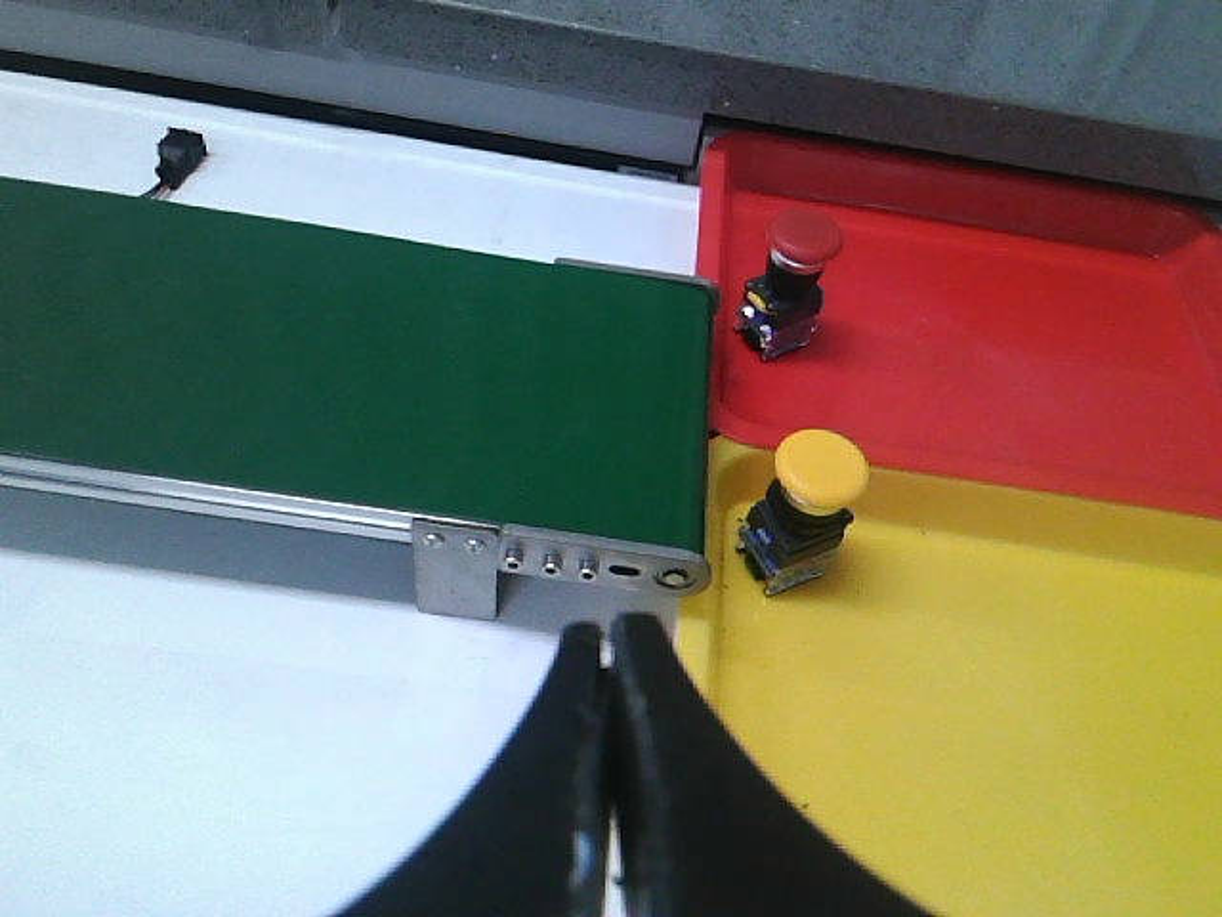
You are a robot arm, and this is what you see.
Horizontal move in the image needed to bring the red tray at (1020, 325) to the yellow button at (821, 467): left.
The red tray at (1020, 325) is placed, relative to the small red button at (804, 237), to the right in this shot.
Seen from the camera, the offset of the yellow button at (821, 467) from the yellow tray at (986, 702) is 7.5 cm to the left, 10.0 cm up and 2.6 cm back.
